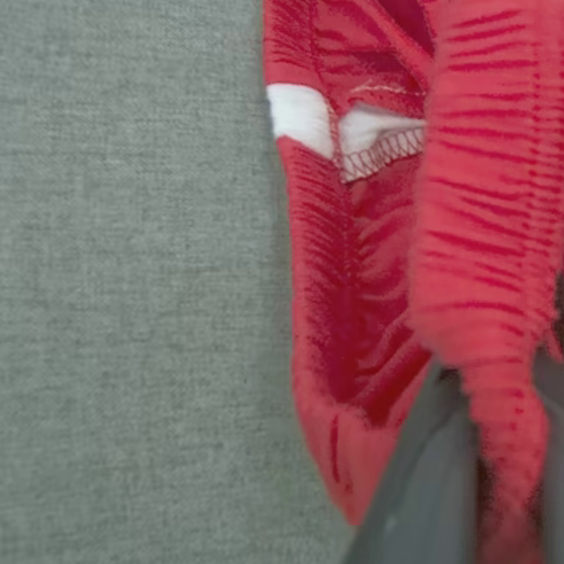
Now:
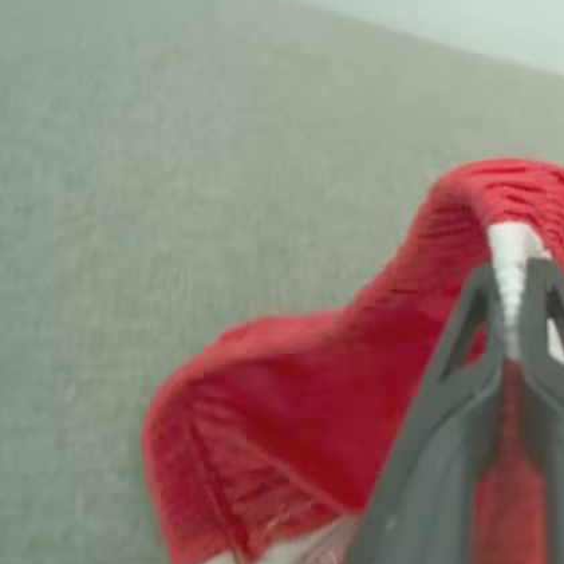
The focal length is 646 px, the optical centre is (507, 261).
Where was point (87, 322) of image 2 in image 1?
out of view
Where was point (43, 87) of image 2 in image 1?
out of view
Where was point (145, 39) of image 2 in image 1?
out of view
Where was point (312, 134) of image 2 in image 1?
out of view
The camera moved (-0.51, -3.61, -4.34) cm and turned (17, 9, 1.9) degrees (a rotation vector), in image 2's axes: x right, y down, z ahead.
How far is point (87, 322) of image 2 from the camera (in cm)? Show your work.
Same point in image 1: out of view, so can't triangulate
Depth ≈ 20.3 cm
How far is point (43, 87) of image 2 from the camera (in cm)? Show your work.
Same point in image 1: out of view, so can't triangulate
Depth ≈ 25.7 cm
